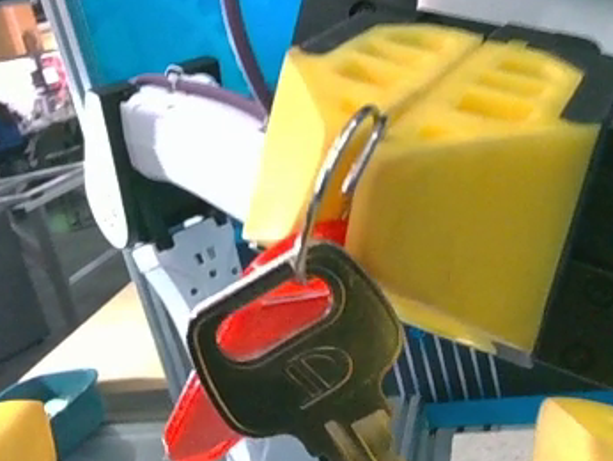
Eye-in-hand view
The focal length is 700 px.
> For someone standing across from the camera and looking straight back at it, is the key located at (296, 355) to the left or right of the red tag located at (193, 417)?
Left
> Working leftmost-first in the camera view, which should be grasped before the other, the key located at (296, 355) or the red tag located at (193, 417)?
The red tag
